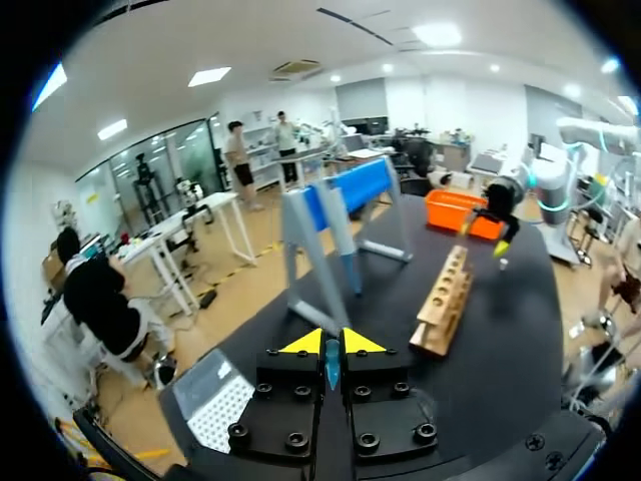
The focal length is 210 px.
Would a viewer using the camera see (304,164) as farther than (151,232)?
Yes

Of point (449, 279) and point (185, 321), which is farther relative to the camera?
point (185, 321)

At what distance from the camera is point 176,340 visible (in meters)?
1.28

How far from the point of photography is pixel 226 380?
292 millimetres

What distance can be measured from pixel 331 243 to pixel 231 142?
2.49 m

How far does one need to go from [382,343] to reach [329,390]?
0.13 metres

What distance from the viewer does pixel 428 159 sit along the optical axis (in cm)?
176.9

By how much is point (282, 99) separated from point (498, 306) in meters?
5.62

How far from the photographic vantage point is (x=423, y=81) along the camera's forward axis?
11.634 feet

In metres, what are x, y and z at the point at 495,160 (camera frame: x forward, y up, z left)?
(1.787, 1.064, -1.934)

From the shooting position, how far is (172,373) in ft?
3.31

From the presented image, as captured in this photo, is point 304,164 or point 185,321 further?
point 304,164

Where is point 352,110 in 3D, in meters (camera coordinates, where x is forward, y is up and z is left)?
(5.282, 4.139, -0.615)

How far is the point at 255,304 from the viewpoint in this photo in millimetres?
1577

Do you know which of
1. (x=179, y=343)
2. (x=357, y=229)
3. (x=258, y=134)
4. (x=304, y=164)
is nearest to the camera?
(x=179, y=343)

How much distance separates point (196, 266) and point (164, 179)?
3555 mm

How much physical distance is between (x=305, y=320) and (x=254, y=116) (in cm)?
482.9

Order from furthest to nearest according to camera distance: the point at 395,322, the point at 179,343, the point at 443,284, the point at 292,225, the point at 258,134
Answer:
1. the point at 258,134
2. the point at 179,343
3. the point at 395,322
4. the point at 443,284
5. the point at 292,225

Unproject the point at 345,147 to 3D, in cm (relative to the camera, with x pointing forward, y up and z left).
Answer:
(227.0, 120.0, -16.1)

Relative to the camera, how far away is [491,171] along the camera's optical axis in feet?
4.57

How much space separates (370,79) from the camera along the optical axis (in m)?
4.36

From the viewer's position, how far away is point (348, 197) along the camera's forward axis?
0.36m

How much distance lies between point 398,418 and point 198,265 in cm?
268.0
